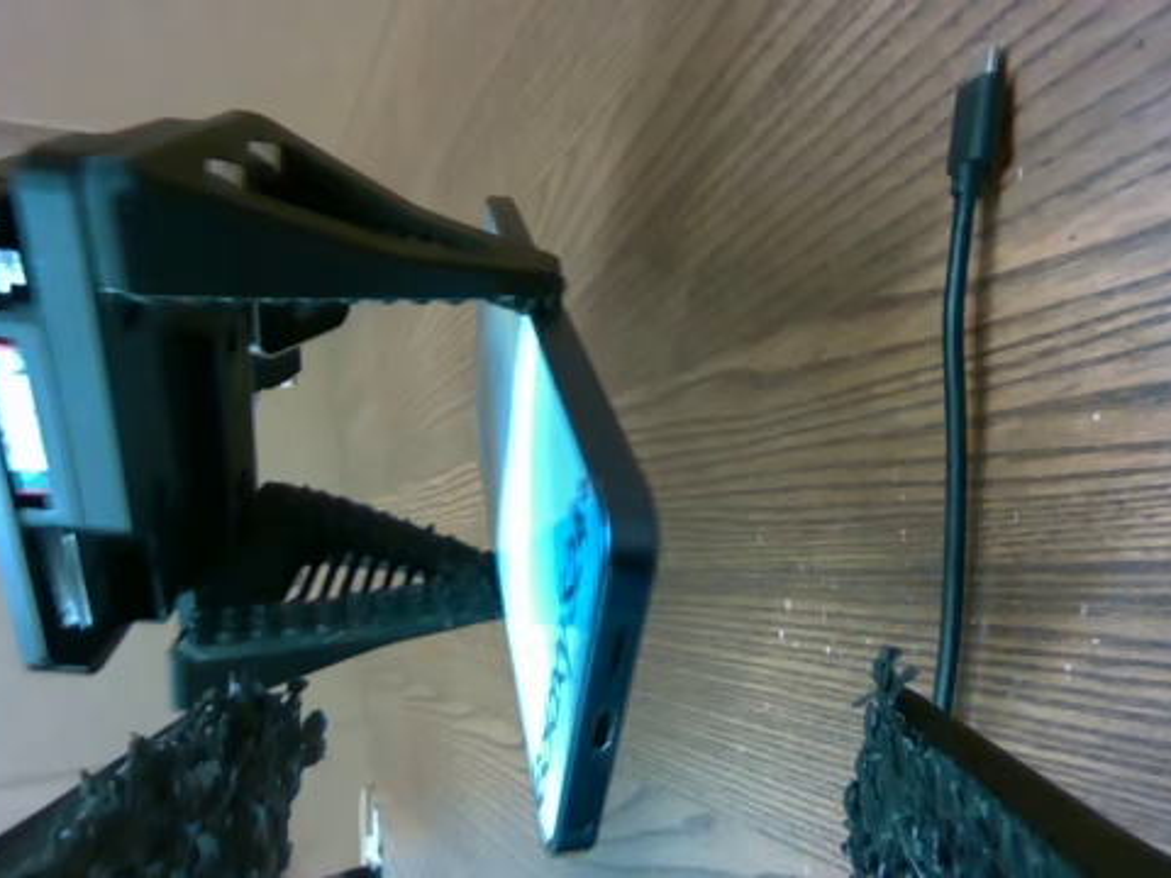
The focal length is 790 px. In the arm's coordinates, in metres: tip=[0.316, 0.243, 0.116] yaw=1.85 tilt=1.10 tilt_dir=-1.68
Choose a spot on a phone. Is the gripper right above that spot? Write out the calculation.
Phone: at (574, 523)
Going straight down, the gripper lands at: (1152, 587)
Gap right in the picture ≈ -0.019 m
Gap up in the picture ≈ 0.020 m
Picture right, in the arm's axes = (cos(yaw), sin(yaw)) = (cos(1.85), sin(1.85)) = (-0.276, 0.961)
Picture up, in the arm's axes = (-sin(yaw), cos(yaw)) = (-0.961, -0.276)
Move = gap right × picture right + gap up × picture up = -0.019 × (-0.276, 0.961) + 0.020 × (-0.961, -0.276) = (-0.014, -0.024) m
Target = tip + move = (0.316, 0.243) + (-0.014, -0.024) = (0.302, 0.219) m
Distance to move = √((-0.014)² + (-0.024)²) = 0.028 m
Lined up (within 0.02 m)? 0.028 ≥ 0.02, so no
